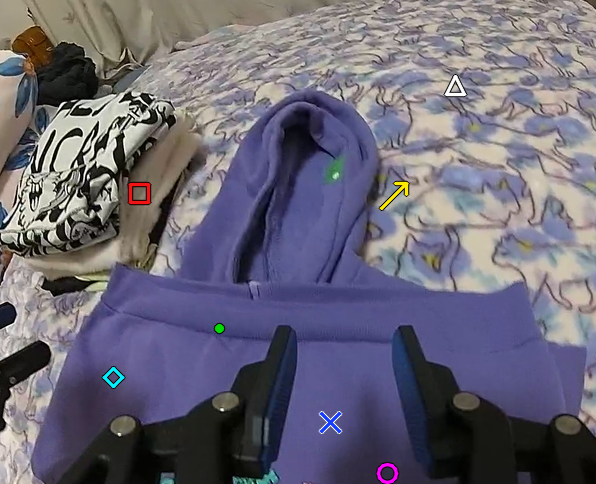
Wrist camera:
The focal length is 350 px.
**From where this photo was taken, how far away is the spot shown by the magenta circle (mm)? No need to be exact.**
About 179 mm.

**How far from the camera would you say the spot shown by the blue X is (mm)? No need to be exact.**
Roughly 217 mm from the viewpoint.

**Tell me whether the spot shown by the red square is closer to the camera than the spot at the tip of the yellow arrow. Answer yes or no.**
No.

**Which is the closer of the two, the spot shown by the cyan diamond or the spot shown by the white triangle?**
The nearer one is the spot shown by the cyan diamond.

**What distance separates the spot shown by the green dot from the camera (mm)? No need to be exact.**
Estimated at 311 mm.

